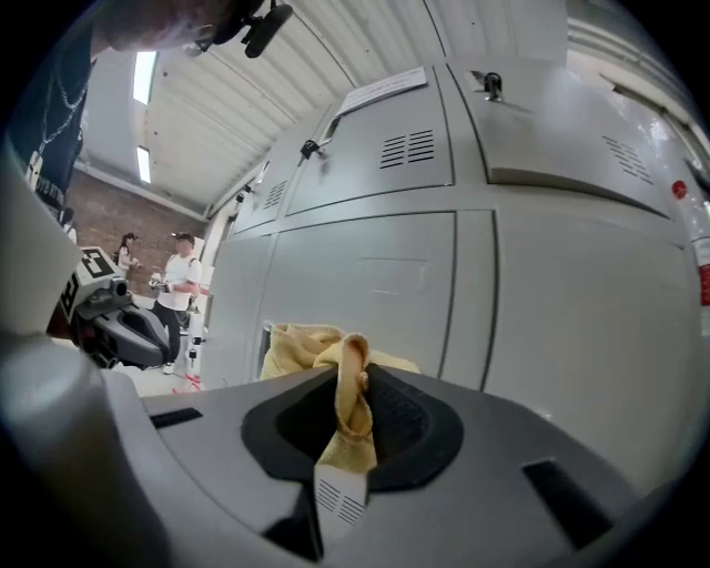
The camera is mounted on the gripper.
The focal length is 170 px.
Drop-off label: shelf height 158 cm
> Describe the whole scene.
A grey and black gripper is in front of a bank of grey metal cabinets with vents and latches, with a yellowish cloth at its opening. On the left, someone leans in close to the camera, and other people stand further back near a brick wall. Long lights shine from a pale, ridged ceiling.
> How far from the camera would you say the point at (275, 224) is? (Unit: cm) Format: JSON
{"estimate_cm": 28.7}
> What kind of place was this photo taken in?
An indoor room with metal cabinets
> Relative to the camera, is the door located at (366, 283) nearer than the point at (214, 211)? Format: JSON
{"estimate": true}
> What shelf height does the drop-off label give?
The label gives a shelf height of 158 cm.
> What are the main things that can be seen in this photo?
A yellowish cloth, grey metal cabinets, a grey and black gripper, ceiling lights and some people.
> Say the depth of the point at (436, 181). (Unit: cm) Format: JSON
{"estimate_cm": 14.3}
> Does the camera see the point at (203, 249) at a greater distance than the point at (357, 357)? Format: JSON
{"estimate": true}
